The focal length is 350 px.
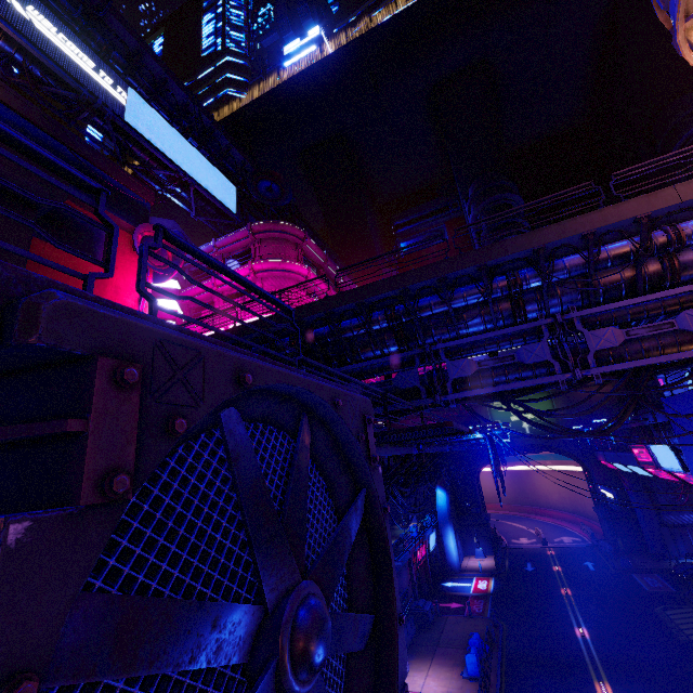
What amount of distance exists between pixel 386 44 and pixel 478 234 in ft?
110

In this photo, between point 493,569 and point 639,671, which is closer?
point 639,671

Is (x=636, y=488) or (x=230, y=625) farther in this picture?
(x=636, y=488)

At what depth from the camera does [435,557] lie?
124 ft

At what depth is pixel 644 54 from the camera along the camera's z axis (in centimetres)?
4834

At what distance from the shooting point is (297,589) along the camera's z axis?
2.63 meters

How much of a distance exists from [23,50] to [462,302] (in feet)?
107

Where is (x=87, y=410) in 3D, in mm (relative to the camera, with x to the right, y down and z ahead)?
(-1125, 279, 1503)

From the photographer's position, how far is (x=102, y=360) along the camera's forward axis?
5.22 feet

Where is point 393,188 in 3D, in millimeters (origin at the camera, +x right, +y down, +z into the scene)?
(10306, -34471, 75812)

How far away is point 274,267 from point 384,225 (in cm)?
5034

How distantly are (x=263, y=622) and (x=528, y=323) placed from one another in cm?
1373

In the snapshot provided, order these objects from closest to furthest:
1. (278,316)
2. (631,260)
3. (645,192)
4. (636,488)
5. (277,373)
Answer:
(277,373) < (631,260) < (278,316) < (636,488) < (645,192)

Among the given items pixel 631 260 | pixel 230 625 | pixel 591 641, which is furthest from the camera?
pixel 591 641

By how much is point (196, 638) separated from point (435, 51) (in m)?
69.6

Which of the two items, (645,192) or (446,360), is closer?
(446,360)

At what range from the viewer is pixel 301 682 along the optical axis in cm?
241

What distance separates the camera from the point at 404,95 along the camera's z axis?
56781mm

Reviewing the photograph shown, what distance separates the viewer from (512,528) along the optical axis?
178 ft

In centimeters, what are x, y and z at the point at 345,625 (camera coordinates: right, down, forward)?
(-1, 282, 350)

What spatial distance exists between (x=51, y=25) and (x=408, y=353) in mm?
33024

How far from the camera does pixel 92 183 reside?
2980mm

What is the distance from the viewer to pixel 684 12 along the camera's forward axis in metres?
10.5
